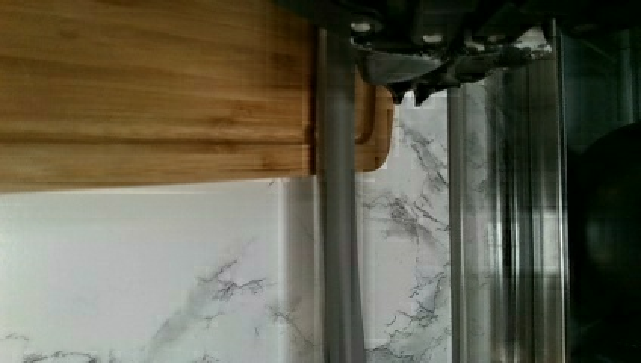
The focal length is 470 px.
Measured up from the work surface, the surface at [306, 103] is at 19 mm.
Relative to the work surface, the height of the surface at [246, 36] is 20 mm.
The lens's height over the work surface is 182 mm.
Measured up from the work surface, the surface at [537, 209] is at 37 mm.
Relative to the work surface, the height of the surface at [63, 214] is 0 mm.
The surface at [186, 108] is 20 mm above the work surface.
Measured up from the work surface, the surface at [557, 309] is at 47 mm.
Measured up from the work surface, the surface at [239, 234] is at 0 mm.
